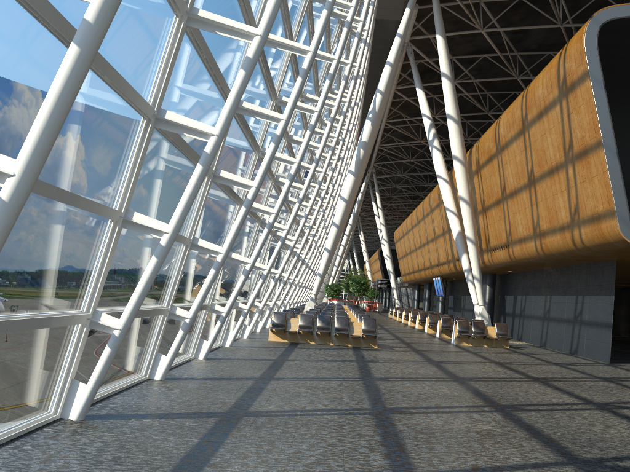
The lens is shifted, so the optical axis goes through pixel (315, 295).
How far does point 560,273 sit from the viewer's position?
64.6ft

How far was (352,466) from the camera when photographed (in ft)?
15.5

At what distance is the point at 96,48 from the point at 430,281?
40.2 m

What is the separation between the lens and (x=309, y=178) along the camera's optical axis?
539 inches

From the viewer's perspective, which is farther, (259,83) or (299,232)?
(299,232)

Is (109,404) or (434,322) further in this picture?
(434,322)

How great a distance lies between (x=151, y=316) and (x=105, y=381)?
1142mm

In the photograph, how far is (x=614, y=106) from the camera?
18023 millimetres

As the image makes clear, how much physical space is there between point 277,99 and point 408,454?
817cm

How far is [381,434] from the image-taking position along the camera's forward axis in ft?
19.4

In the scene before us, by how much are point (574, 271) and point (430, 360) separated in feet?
26.8

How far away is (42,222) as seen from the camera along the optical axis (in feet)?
14.5

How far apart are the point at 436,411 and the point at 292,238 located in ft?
32.7

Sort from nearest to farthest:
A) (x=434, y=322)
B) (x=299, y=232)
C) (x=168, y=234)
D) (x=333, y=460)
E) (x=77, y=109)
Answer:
(x=77, y=109), (x=333, y=460), (x=168, y=234), (x=299, y=232), (x=434, y=322)

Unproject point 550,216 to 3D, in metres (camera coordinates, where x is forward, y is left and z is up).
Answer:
(15.71, -6.83, 2.28)

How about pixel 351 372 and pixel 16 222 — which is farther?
pixel 351 372

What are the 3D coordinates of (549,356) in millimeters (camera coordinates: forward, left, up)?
(16807, -7254, -1921)

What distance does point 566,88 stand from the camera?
43.9 feet

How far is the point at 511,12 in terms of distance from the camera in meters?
29.6

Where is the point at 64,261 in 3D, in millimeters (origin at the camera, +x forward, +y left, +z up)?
(4972, 2293, 306)

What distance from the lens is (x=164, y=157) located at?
648 centimetres

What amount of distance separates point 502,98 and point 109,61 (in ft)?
143

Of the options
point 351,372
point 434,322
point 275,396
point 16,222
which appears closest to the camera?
point 16,222
